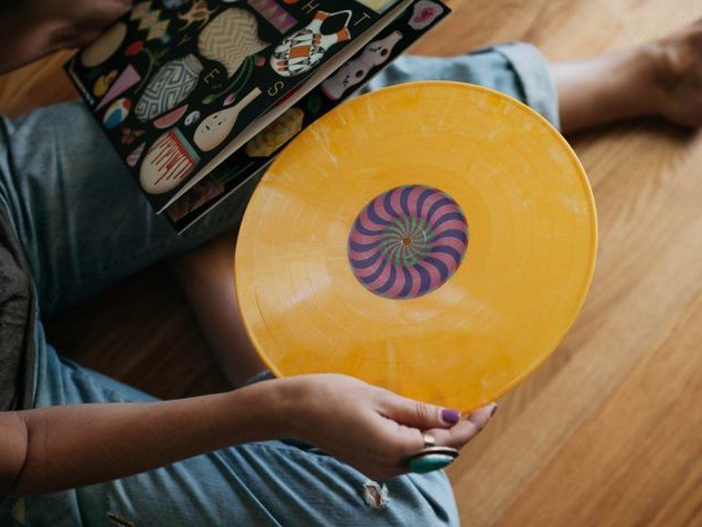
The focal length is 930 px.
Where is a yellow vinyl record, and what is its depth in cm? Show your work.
Pixel: (419, 245)
Opposite edges: (239, 285), (593, 202)
Apparent size = √((593 - 239)² + (285 - 202)²) = 364 px
Physical size ≈ 30.2 cm
Depth = focal length × physical size / apparent size = 930 × 30.2 / 364 = 77.2 cm
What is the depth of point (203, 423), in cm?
75.1
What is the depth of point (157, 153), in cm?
83.6
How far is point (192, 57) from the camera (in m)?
0.864
